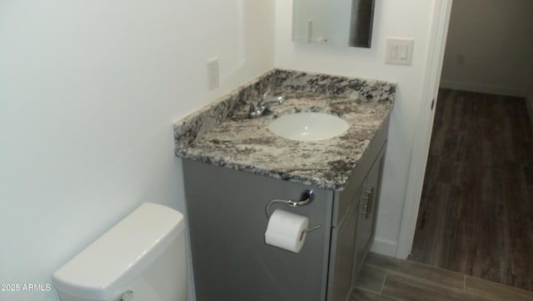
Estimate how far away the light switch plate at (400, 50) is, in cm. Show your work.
Opposite edges: (385, 51), (412, 51)
Physical span ≈ 12.3 cm
Span in pixels = 412 - 385 = 27 px
Focal length ≈ 430 px
Depth = focal length · physical span / span in pixels = 430 · 12.3 / 27 = 195.9 cm
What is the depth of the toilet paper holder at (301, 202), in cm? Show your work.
Opposite edges: (264, 212), (314, 192)
Physical span ≈ 16.8 cm
Span in pixels = √((314 - 264)² + (212 - 192)²) = 54 px
Depth = focal length · physical span / span in pixels = 430 · 16.8 / 54 = 133.8 cm
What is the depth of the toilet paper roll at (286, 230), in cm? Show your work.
Opposite edges: (266, 225), (305, 236)
Physical span ≈ 12.5 cm
Span in pixels = √((305 - 266)² + (236 - 225)²) = 41 px
Depth = focal length · physical span / span in pixels = 430 · 12.5 / 41 = 131.1 cm
